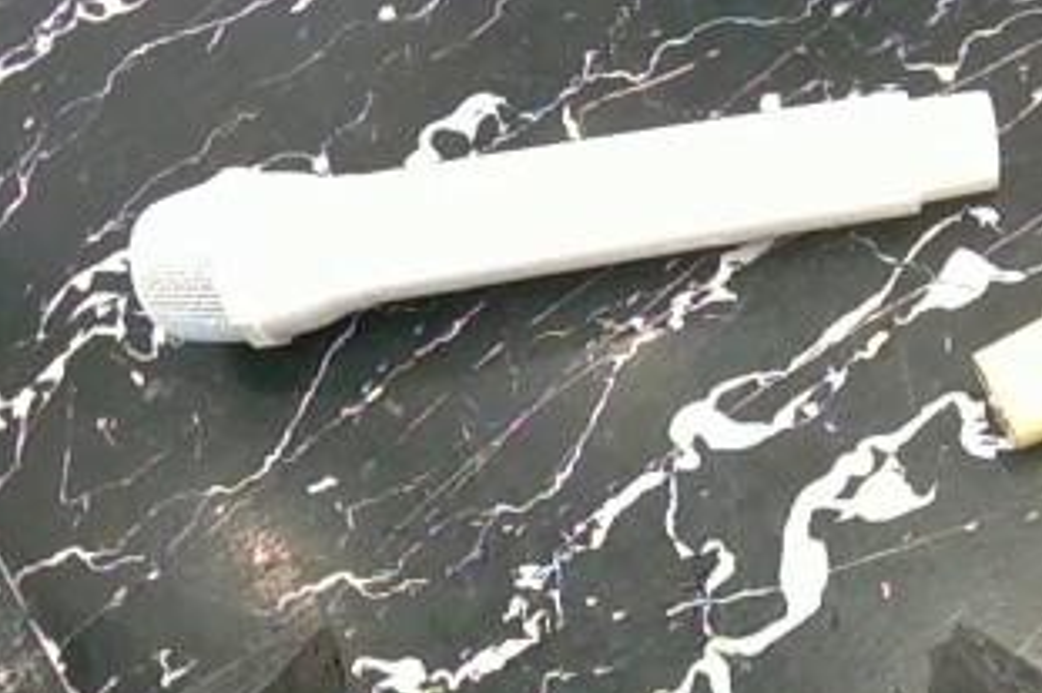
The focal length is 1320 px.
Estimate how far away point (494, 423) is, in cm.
35.8
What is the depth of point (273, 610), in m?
0.355
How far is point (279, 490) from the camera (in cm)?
36.8
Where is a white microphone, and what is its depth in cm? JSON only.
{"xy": [256, 256], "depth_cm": 34.8}
